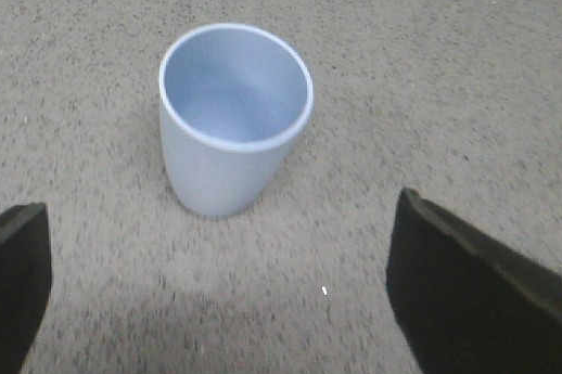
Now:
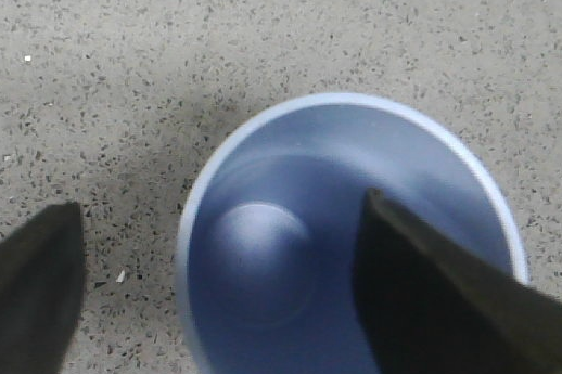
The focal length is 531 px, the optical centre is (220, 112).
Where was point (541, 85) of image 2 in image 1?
[386, 91]
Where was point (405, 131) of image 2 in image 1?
[263, 44]
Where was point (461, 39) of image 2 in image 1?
[335, 67]
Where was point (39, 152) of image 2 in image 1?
[80, 120]
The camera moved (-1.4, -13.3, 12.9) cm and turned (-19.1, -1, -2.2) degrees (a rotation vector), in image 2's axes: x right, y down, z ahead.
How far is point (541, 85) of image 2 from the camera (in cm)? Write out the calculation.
Same point in image 1: (386, 91)
Lens distortion: small
Corrected for the turn = (386, 91) rotated by (19.1, 1, 2.2) degrees = (413, -89)
Disparity in y = -89 - 85 = -174 px
Pixels from centre = -89 - 112 = -201 px
Depth = (focal length × move down - pixels from centre × move ahead) / disparity = (531 × (-13.3) - (-201) × 12.9) / (-174) = (-7062.3 - (-2592.9)) / (-174) = -4469.4 / (-174) = 25.7 cm
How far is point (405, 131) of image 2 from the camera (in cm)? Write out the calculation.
Same point in image 1: (263, 44)
Lens distortion: small
Corrected for the turn = (263, 44) rotated by (19.1, 1, 2.2) degrees = (284, -150)
Disparity in y = -150 - 131 = -281 px
Pixels from centre = -150 - 112 = -262 px
Depth = (focal length × move down - pixels from centre × move ahead) / disparity = (531 × (-13.3) - (-262) × 12.9) / (-281) = (-7062.3 - (-3379.8)) / (-281) = -3682.5 / (-281) = 13.1 cm
